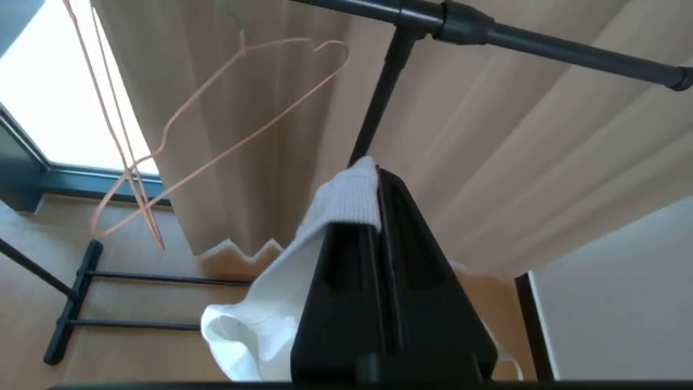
Operator: Find the depth of point column 101, row 252.
Robot: approximately 1.28 metres
Operator: I'd like the distance from the camera to point column 53, row 267.
Robot: approximately 1.22 metres
Operator: How far does point column 535, row 361 sit from point column 265, row 190?
Robot: approximately 1.30 metres
Operator: How far is point column 659, row 33 from where the picture was taken?
Robot: approximately 0.54 metres
Operator: camera to point column 535, row 361 distance pls
Robot: approximately 1.44 metres
Operator: Checking: how far is point column 265, row 190 from my camera right now?
Robot: approximately 1.04 metres
